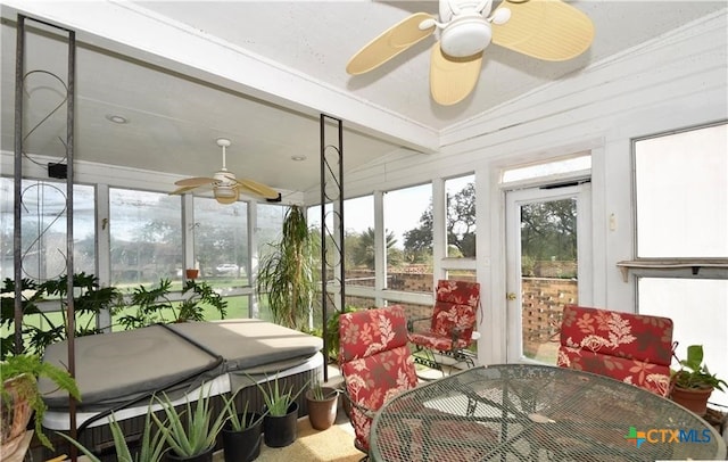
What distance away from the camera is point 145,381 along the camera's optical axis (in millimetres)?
2197

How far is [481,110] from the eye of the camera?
3742mm

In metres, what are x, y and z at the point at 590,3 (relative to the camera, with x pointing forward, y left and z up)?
(2.30, -1.51, 1.51)

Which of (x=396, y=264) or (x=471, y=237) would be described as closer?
(x=471, y=237)

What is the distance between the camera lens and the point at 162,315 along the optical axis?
4938mm

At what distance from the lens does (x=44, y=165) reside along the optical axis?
4.08 metres

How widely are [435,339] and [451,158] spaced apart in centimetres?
209

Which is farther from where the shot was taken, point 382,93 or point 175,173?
point 175,173

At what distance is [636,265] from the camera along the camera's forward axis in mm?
2629

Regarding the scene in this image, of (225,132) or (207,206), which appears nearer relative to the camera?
(225,132)

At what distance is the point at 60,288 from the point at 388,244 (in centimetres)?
376

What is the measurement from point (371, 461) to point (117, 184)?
5.05 m

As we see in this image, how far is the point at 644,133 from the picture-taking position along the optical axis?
2713 millimetres

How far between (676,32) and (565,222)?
1.61 meters

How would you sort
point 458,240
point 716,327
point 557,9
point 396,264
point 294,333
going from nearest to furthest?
1. point 557,9
2. point 716,327
3. point 294,333
4. point 458,240
5. point 396,264

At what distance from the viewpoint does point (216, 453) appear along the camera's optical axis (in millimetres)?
2414

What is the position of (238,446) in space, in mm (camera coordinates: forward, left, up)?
(2207, 801, -1374)

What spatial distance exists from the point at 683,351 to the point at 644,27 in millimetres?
2429

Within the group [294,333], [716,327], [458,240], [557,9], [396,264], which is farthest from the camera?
[396,264]

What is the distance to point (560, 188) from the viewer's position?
329 cm

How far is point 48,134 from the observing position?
355cm

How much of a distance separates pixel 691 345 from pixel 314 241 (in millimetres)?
4247

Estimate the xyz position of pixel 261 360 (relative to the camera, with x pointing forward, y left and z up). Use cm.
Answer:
(270, 80, -101)
